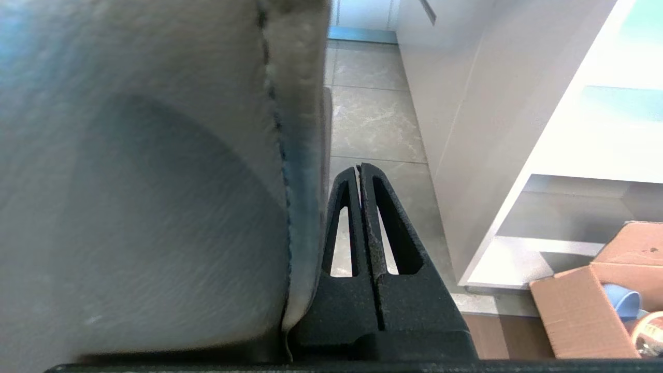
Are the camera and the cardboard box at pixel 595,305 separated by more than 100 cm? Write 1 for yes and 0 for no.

0

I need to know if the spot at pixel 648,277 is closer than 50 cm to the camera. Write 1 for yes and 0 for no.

0

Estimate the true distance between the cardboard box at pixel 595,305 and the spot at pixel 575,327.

Going straight from the cardboard box at pixel 595,305 to the spot at pixel 575,327 covers 6.0 cm.

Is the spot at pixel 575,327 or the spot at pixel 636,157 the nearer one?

The spot at pixel 575,327 and the spot at pixel 636,157 differ in depth, and the closer of them is the spot at pixel 636,157.

